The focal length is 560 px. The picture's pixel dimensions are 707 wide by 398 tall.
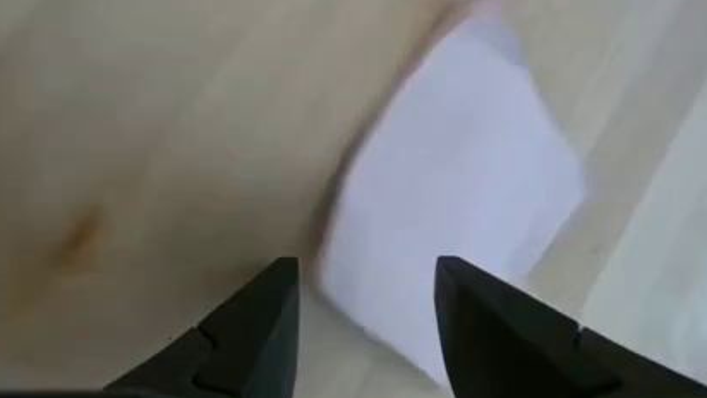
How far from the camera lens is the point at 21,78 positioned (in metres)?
0.074

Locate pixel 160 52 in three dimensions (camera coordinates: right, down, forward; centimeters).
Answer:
(-3.1, -2.4, 8.6)

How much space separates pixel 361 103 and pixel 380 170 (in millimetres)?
16

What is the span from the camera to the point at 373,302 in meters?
0.134

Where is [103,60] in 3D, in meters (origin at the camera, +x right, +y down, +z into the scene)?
(-0.038, -0.021, 0.081)

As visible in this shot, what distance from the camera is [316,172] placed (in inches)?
4.46

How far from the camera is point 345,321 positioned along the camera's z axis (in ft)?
0.427

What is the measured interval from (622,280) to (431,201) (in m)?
0.129

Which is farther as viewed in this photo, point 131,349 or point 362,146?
point 362,146

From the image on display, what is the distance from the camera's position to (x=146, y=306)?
0.313ft

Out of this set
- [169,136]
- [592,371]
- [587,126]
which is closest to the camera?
[592,371]

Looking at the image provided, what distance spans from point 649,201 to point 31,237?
221 millimetres

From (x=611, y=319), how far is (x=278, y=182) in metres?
0.179

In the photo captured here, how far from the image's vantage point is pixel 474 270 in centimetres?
10.0

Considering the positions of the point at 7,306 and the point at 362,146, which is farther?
the point at 362,146

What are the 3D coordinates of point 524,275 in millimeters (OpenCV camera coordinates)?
(53, 24, 177)

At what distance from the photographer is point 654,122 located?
0.700 feet

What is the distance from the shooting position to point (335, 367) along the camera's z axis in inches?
5.18

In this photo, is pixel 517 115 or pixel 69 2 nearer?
pixel 69 2

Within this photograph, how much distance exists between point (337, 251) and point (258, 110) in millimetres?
38

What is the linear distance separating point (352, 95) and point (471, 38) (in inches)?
1.53

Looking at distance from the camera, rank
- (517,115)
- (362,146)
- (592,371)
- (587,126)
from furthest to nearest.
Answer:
1. (587,126)
2. (517,115)
3. (362,146)
4. (592,371)

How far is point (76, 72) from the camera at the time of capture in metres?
0.079
